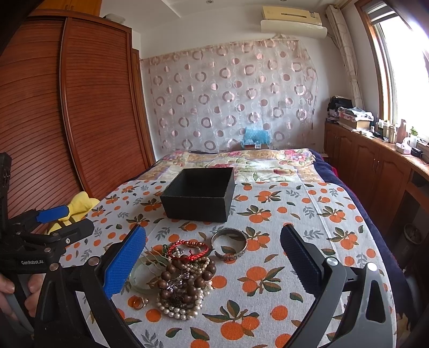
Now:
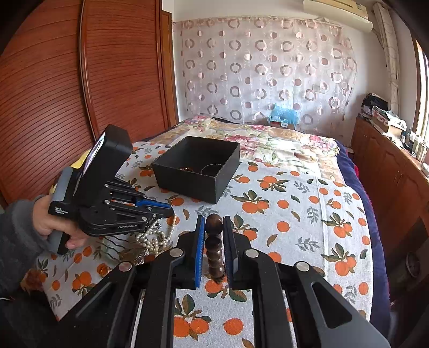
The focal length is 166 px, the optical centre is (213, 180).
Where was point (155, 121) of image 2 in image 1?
[136, 161]
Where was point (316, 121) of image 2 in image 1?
[287, 135]
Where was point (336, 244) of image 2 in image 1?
[336, 228]
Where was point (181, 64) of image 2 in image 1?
[152, 102]
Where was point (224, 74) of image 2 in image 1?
[194, 107]
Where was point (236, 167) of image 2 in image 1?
[233, 189]
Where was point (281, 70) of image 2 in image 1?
[247, 93]
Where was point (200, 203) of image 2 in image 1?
[212, 224]
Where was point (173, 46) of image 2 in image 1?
[143, 84]
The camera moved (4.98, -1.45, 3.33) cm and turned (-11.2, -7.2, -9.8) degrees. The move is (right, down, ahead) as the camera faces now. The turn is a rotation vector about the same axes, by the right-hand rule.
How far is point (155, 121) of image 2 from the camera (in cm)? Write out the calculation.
Match in image 1: (136, 161)
Lens distortion: too large to triangulate
Depth: about 128.0 cm
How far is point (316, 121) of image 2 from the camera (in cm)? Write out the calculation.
Match in image 1: (287, 135)
Lens distortion: too large to triangulate
Depth: about 164.1 cm
